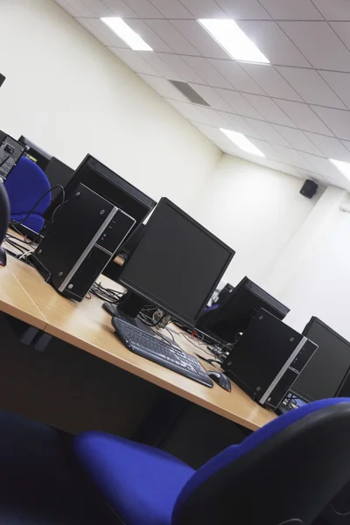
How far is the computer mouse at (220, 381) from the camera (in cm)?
188.5
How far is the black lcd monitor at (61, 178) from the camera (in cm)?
344.7
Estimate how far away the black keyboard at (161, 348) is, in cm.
160.1
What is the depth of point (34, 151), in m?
3.439
